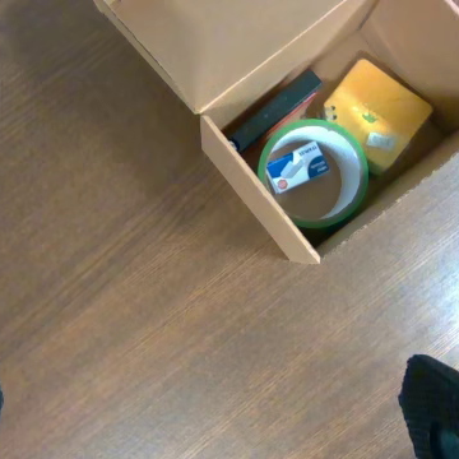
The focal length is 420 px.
Should the camera swing right or left to carry the yellow notepad away from the centre of the view?
a) right b) left
b

The green tape roll would end up on which side, left or right, if the picture were turned through 180°?
a) left b) right
a

